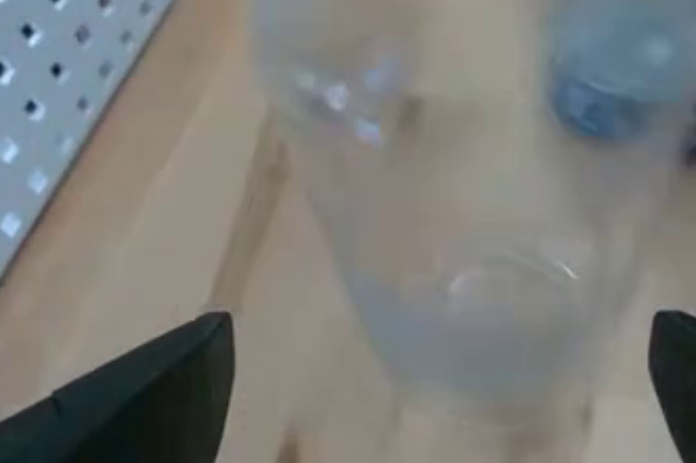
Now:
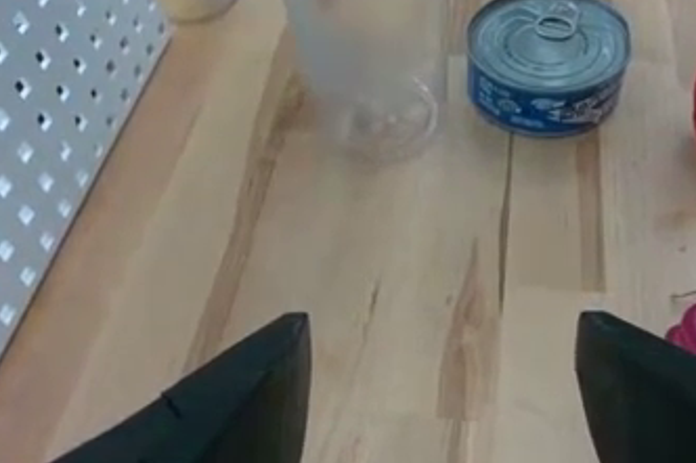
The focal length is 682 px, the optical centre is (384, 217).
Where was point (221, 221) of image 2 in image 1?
[207, 253]
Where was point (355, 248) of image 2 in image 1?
[380, 311]
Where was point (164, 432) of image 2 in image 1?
on the gripper
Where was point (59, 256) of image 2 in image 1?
[3, 288]
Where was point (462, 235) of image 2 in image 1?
[534, 305]
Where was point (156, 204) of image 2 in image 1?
[129, 222]
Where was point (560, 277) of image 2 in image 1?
hidden
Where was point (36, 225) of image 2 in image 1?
out of view
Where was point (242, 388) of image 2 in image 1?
on the gripper
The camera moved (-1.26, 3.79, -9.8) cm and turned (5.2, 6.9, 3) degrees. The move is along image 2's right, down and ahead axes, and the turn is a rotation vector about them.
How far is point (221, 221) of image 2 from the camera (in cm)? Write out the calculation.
In image 1: (207, 253)
Lens distortion: small
Corrected for the turn = (207, 253) rotated by (-5.2, -6.9, -3) degrees = (118, 330)
Parallax in y = 330 - 221 = 109 px
Pixels from centre = 330 - 217 = 113 px
Depth = (focal length · move down - pixels from centre · move ahead) / parallax = (682 · 3.79 - 113 · (-9.8)) / 109 = (2584.78 - (-1107.4)) / 109 = 3692.18 / 109 = 33.9 cm
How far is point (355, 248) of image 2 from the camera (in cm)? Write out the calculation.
In image 1: (380, 311)
Lens distortion: small
Corrected for the turn = (380, 311) rotated by (-5.2, -6.9, -3) degrees = (303, 378)
Parallax in y = 378 - 248 = 130 px
Pixels from centre = 378 - 217 = 161 px
Depth = (focal length · move down - pixels from centre · move ahead) / parallax = (682 · 3.79 - 161 · (-9.8)) / 130 = (2584.78 - (-1577.8)) / 130 = 4162.58 / 130 = 32.0 cm
